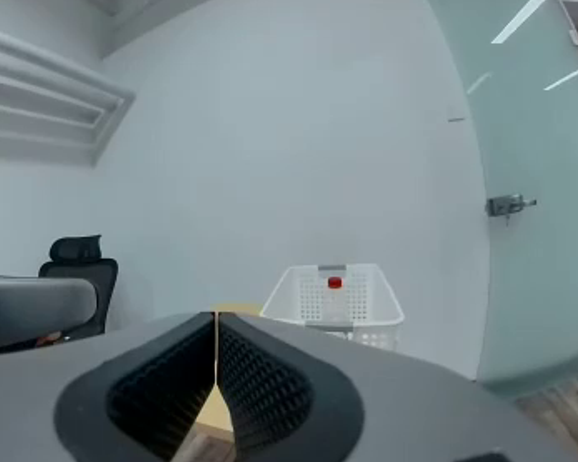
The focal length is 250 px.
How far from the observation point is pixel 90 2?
1.217 meters

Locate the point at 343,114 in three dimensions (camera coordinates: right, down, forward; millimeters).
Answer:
(295, -565, 1202)

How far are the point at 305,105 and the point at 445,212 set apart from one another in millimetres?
858

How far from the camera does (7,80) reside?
711 millimetres

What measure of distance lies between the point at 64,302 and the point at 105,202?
1929 millimetres

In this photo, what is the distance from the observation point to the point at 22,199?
999 millimetres

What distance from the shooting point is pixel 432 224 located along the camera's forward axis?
3.950 feet

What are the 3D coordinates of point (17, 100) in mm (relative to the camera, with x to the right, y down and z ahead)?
(-1680, -782, 863)

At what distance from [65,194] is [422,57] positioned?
7.711 ft

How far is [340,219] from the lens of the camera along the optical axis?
1.279 metres

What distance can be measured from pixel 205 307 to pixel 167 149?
1.033 metres

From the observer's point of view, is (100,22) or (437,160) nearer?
(437,160)

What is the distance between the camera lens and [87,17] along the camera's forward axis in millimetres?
1225

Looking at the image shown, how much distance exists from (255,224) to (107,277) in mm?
866

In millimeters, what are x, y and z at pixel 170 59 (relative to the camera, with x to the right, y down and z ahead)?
(-744, -1147, 1312)

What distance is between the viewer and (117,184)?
59.77 inches

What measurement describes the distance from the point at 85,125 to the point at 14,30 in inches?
35.89

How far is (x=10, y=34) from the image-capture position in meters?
0.674

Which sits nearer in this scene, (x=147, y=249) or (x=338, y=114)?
(x=338, y=114)

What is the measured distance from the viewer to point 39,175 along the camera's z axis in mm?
1098

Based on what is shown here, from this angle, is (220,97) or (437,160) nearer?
(437,160)
